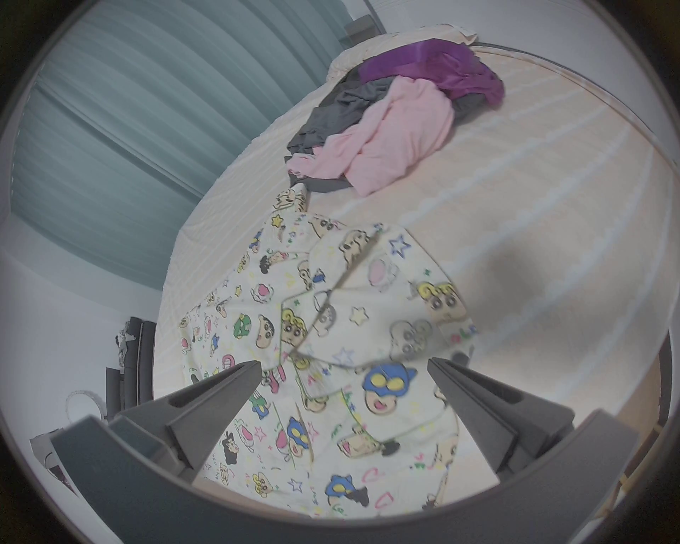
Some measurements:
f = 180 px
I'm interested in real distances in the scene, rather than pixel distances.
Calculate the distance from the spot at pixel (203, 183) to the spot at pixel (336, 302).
163.6 cm
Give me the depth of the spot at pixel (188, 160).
99.1 cm
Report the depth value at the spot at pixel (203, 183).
117.6 cm
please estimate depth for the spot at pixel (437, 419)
11.9 cm
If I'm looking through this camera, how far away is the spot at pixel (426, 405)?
12.2 cm
